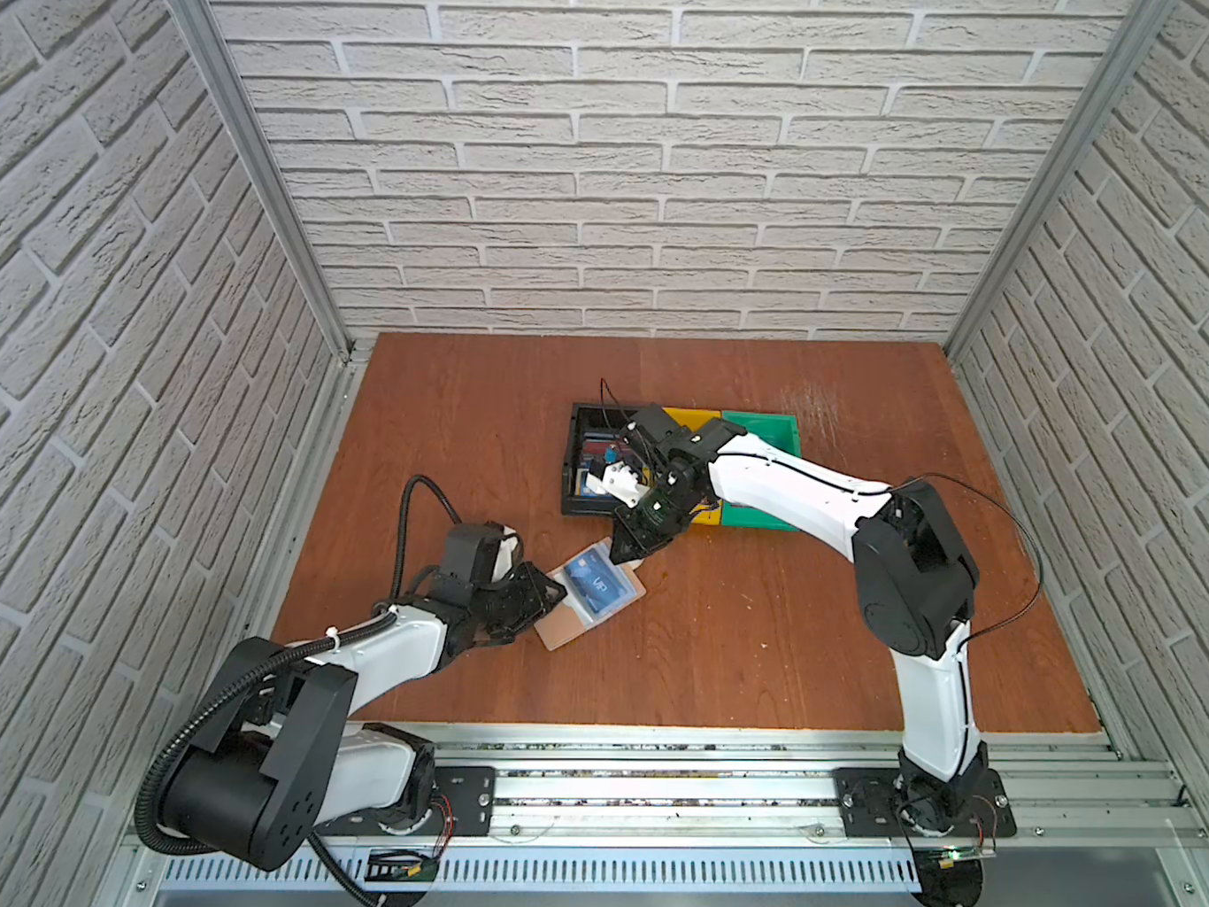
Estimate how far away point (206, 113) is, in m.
0.868
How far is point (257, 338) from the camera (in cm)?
98.6
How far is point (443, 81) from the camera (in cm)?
90.1
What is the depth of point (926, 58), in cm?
88.2
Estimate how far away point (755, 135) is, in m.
0.969
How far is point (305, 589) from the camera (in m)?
0.928
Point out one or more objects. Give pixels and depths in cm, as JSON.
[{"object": "aluminium base rail", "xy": [551, 795], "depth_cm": 77.0}]
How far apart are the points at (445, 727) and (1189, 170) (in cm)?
114.1
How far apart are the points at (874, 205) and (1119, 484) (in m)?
0.546
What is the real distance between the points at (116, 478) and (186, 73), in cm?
52.2
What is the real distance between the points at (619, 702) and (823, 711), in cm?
26.4
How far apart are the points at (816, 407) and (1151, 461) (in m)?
0.478
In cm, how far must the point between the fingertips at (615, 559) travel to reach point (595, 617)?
8.9
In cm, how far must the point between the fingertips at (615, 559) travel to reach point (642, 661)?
13.9
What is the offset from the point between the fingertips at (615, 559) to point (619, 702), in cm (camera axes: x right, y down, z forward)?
0.6, 17.4, -5.1
